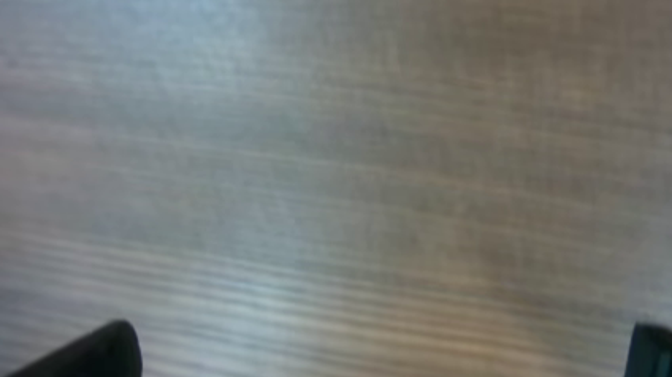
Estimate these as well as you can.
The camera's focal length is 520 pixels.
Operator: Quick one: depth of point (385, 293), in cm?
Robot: 18.2 cm
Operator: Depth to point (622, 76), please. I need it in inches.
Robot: 5.4 in
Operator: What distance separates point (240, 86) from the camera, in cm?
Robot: 17.8 cm
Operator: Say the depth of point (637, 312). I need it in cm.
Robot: 15.5 cm
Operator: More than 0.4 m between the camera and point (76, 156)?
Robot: no
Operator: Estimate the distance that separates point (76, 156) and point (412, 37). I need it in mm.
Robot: 138 mm
